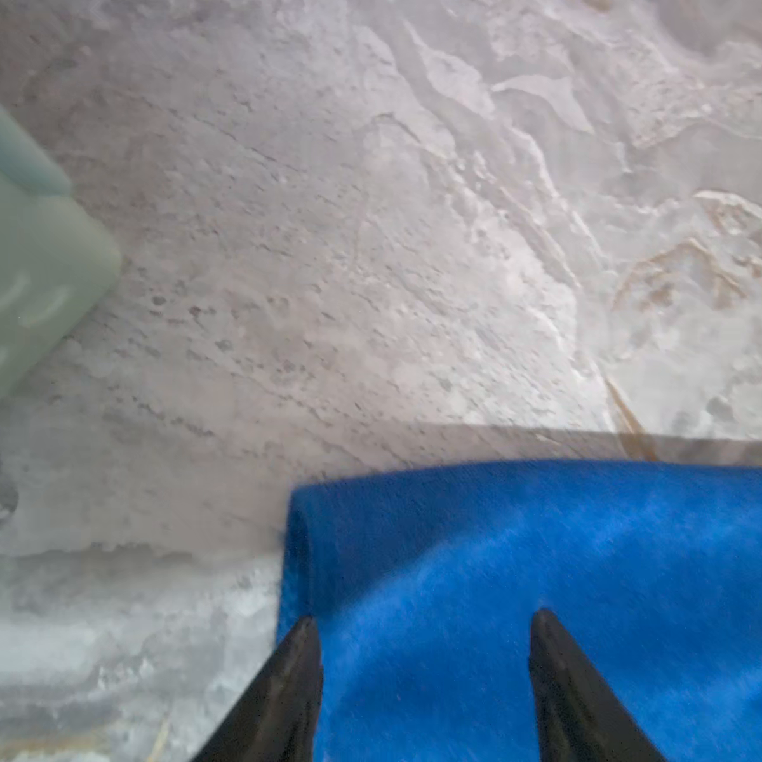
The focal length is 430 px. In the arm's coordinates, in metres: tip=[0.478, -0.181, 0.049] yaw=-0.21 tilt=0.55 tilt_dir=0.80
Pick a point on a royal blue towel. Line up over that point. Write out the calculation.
Royal blue towel: at (755, 596)
Where the gripper would land: (391, 587)
Offset right in the image ≈ 0.143 m
Offset up in the image ≈ -0.024 m
Image right, in the arm's axes = (cos(yaw), sin(yaw)) = (cos(-0.21), sin(-0.21)) = (0.978, -0.208)
Image up, in the arm's axes = (-sin(yaw), cos(yaw)) = (0.208, 0.978)
Move = offset right · image right + offset up · image up = 0.143 · (0.978, -0.208) + (-0.024) · (0.208, 0.978) = (0.135, -0.053) m
New position = tip + move = (0.478, -0.181) + (0.135, -0.053) = (0.613, -0.234) m
Distance to move = √(0.135² + (-0.053)²) = 0.145 m
Lined up to begin with (within 0.02 m)? 0.145 ≥ 0.02, so no
